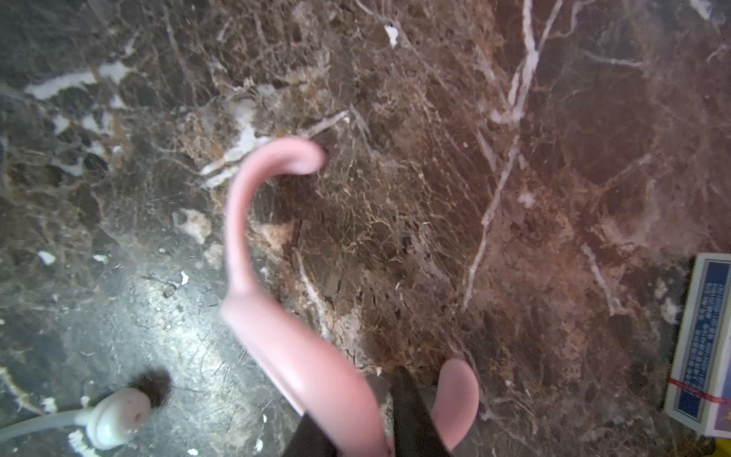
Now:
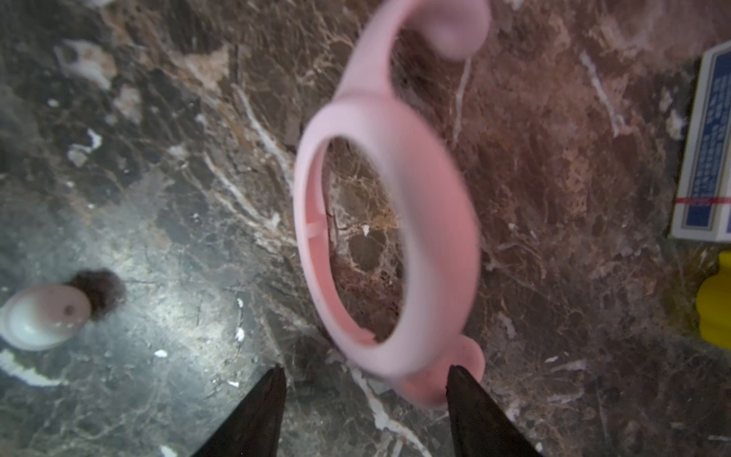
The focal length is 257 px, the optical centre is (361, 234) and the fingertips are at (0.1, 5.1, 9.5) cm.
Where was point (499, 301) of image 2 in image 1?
[490, 449]
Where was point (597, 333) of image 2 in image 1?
out of view
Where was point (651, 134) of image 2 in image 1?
[646, 317]
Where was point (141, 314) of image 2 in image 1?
[185, 416]
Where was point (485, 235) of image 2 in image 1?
[483, 389]
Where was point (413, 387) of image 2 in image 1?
out of view
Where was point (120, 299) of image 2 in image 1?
[172, 402]
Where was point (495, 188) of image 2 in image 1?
[496, 348]
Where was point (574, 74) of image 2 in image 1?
[576, 260]
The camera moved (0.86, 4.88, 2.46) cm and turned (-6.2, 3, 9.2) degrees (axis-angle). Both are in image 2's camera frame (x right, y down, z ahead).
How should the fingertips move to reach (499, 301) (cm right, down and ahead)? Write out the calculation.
Same point in image 1: (490, 449)
Lens distortion: small, but non-square pixels can throw off triangulation
Depth by eye ≈ 12.5 cm
Right of the camera ≈ 6.7 cm
Down from the camera ≈ 3.0 cm
Offset = (right, down, depth) - fingertips = (6.7, 3.0, 12.5) - (0.1, 5.1, 9.5) = (6.6, -2.1, 3.0) cm
Between the fingers? no
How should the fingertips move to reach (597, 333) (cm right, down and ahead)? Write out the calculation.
Same point in image 1: out of view, so can't triangulate
Depth by eye ≈ 13.9 cm
Right of the camera ≈ 12.8 cm
Down from the camera ≈ 5.0 cm
Offset = (right, down, depth) - fingertips = (12.8, 5.0, 13.9) - (0.1, 5.1, 9.5) = (12.7, -0.1, 4.4) cm
Between the fingers? no
